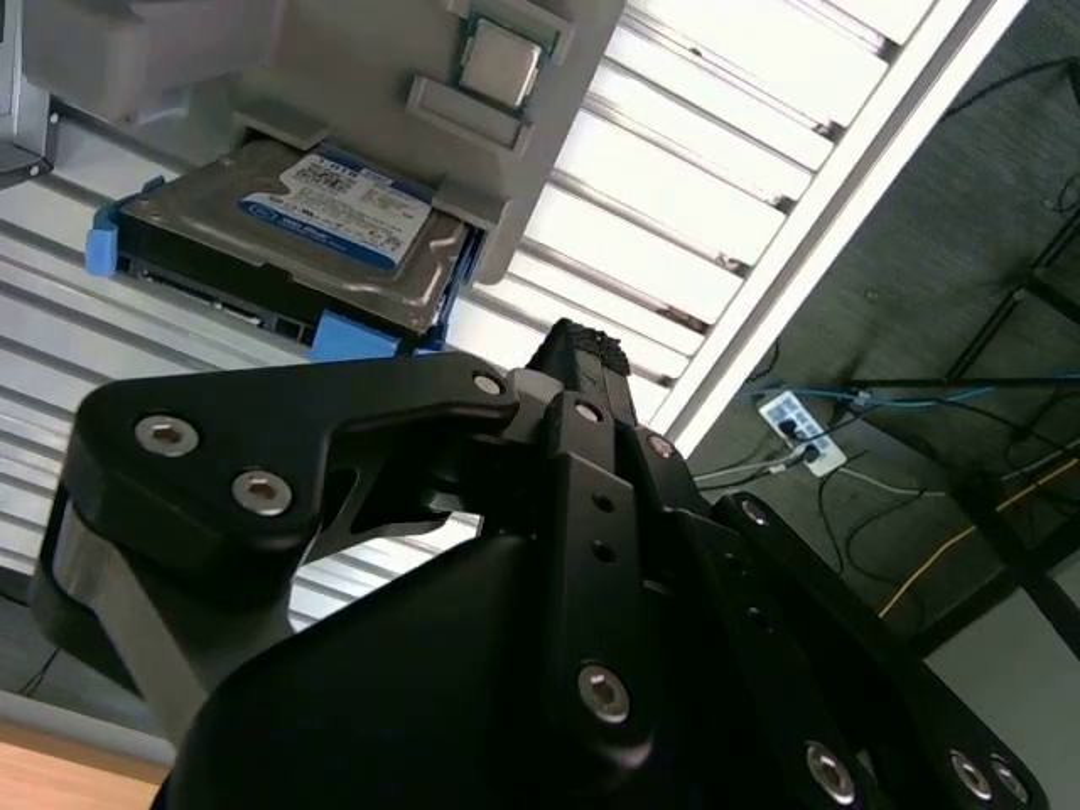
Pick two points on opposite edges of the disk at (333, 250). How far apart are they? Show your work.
Actual size: about 10.1 cm
Edges: (163, 186), (446, 293)
Size in pixels = sqrt((446 - 163)^2 + (293 - 186)^2) = 303 px
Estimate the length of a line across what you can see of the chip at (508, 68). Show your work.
Actual size: about 3.4 cm
Edges: (464, 49), (534, 80)
Size in pixels = sqrt((534 - 464)^2 + (80 - 49)^2) = 77 px
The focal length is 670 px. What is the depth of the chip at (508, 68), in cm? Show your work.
Depth = focal length * actual size / size in pixels = 670 * 3.4 / 77 = 29.6 cm
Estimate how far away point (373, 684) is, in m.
0.061
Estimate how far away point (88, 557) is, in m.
0.073
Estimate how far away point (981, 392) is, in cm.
123.4
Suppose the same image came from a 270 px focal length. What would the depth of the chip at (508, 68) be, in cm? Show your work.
Depth = focal length * actual size / size in pixels = 270 * 3.4 / 77 = 11.9 cm
